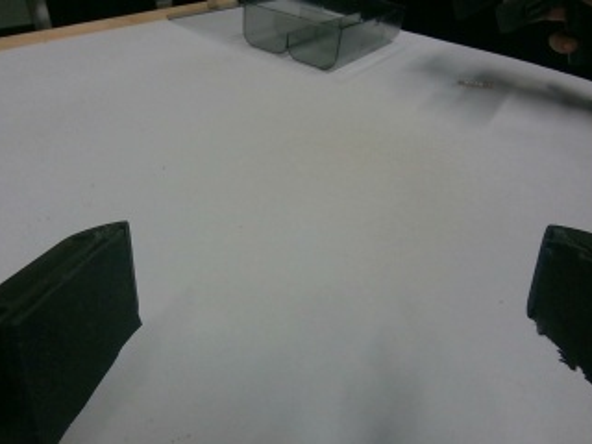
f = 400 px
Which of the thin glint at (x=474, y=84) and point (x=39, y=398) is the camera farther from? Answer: The thin glint at (x=474, y=84).
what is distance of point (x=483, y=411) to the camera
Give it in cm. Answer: 15.6 centimetres.
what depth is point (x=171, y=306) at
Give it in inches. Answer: 7.0 inches.
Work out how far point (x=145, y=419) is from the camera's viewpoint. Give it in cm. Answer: 14.0 centimetres.
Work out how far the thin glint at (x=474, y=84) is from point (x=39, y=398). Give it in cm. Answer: 48.7 centimetres.
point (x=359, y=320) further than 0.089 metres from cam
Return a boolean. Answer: True
